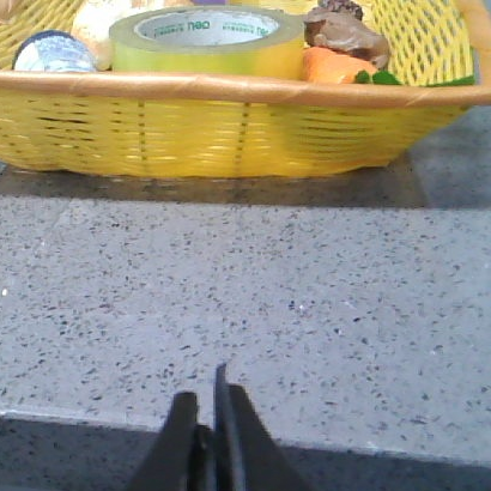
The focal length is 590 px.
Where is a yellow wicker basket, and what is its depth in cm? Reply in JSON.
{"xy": [101, 122], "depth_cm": 27.0}
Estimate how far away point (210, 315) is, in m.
0.219
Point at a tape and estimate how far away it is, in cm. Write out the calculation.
Pixel: (244, 50)
Opposite edges: (110, 35), (303, 44)
Span in the image = √((303 - 110)² + (44 - 35)²) = 193 px
Actual span ≈ 10.6 cm
Depth = focal length × actual span / span in the image = 590 × 10.6 / 193 = 32.4 cm
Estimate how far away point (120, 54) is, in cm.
31.9
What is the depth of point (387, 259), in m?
0.244
